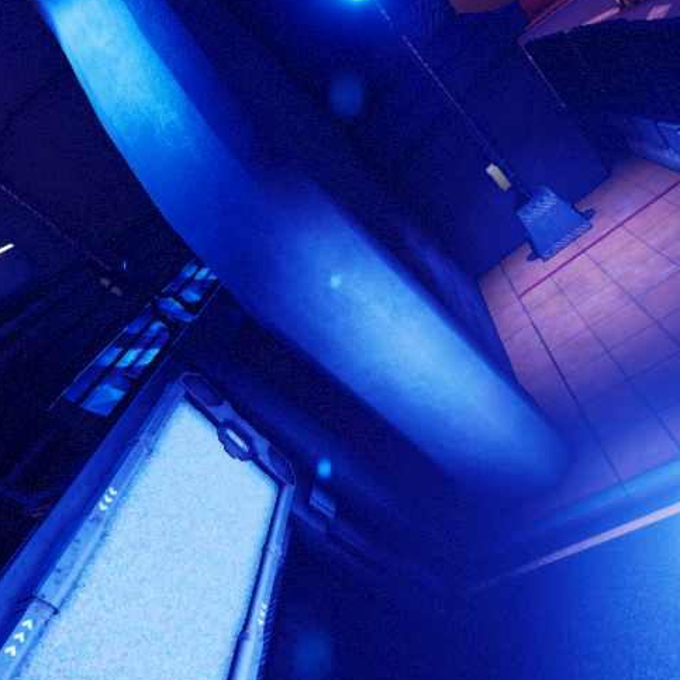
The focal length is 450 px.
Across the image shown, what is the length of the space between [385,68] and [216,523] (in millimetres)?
9437

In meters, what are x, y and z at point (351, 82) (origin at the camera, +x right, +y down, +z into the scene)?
(0.22, -5.36, 9.71)

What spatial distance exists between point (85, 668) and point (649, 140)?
1091 centimetres

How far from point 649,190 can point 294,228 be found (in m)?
7.47

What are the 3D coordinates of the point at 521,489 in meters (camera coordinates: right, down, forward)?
(2.35, 1.95, 5.80)

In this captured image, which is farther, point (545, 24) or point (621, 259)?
point (545, 24)

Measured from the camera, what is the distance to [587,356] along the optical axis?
6826 millimetres

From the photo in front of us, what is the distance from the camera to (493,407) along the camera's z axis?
5295 mm

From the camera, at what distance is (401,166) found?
396 inches

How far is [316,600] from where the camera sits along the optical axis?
5.00 metres

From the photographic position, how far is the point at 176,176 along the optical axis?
15.3ft

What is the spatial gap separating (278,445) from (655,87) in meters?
7.85

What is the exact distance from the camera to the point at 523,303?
906cm

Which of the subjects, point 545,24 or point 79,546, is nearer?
point 79,546

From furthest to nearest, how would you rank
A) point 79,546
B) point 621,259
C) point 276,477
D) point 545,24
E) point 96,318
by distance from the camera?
point 545,24 → point 96,318 → point 621,259 → point 276,477 → point 79,546

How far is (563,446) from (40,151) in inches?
434

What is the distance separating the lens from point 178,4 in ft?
16.4

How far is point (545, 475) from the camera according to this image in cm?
564

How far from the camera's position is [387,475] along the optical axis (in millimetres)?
6563

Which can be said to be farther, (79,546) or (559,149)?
(559,149)

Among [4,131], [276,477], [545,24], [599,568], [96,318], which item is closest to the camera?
[276,477]

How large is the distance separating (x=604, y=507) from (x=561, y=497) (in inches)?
20.1

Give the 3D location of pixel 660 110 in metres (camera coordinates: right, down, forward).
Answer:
(5.22, -3.71, 7.65)
